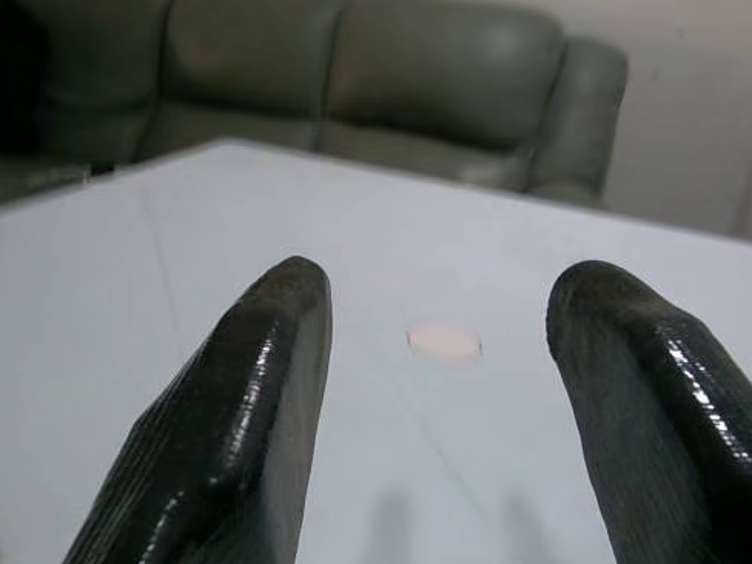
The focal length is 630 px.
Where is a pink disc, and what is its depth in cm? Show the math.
Position in the image: (441, 341)
Edge pixels: (405, 338), (481, 347)
Size in pixels = sqrt((481 - 405)^2 + (347 - 338)^2) = 77 px
True size: about 4.9 cm
Distance from the camera = focal length * true size / size in pixels = 630 * 4.9 / 77 = 40.1 cm
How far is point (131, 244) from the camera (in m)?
0.481
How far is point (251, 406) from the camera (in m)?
0.062
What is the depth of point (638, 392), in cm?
7.0
